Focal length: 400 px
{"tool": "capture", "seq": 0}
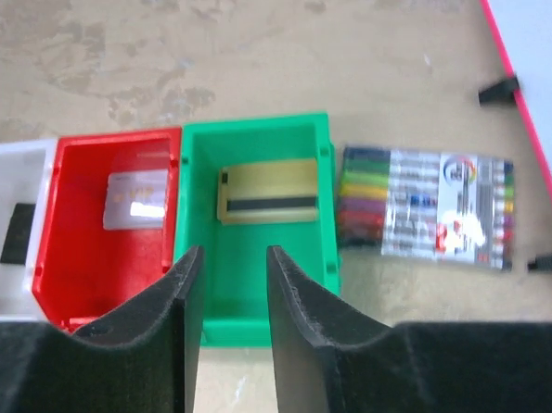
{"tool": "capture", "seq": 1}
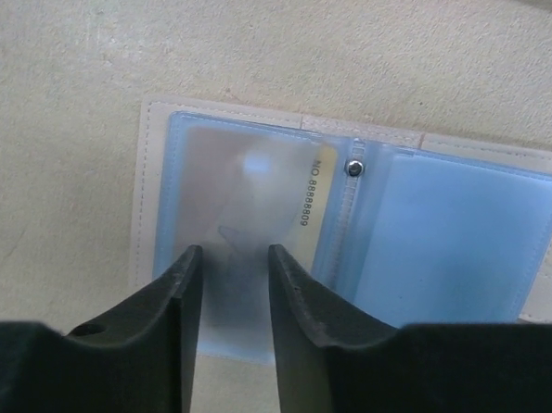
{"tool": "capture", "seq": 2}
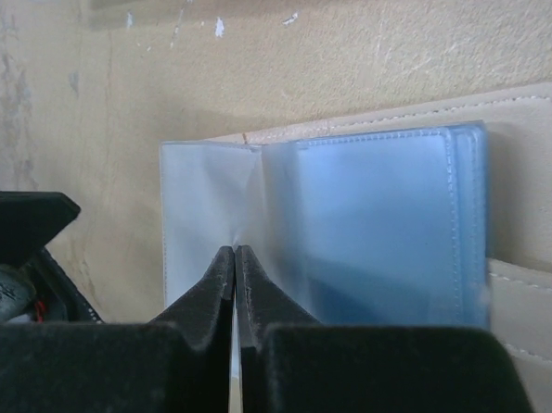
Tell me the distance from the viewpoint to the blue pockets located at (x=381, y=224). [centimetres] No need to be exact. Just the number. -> 12
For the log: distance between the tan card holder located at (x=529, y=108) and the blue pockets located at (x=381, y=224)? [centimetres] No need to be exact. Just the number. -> 4
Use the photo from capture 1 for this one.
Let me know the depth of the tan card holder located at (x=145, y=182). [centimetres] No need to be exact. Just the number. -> 15
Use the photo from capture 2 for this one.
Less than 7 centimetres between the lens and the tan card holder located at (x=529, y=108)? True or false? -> False
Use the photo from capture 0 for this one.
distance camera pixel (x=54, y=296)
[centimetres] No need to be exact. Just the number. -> 33
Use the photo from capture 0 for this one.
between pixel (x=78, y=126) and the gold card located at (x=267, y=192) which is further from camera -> pixel (x=78, y=126)
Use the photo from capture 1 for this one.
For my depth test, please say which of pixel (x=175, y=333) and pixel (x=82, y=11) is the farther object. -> pixel (x=82, y=11)
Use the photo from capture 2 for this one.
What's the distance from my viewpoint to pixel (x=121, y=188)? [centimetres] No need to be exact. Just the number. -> 24
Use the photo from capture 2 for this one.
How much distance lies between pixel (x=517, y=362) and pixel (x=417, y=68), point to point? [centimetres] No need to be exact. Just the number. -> 8
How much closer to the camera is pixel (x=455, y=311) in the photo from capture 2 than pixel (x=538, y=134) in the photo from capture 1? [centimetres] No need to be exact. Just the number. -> 4
